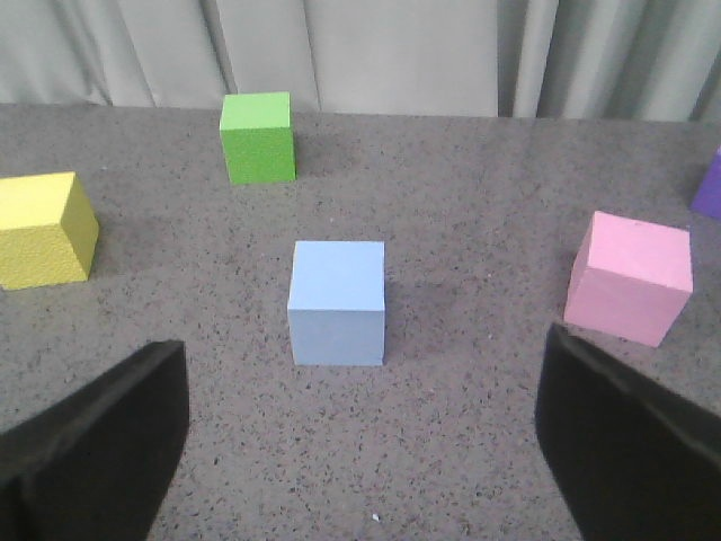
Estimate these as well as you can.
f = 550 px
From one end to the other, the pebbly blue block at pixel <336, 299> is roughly 82 mm.
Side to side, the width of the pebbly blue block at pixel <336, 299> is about 57 mm.
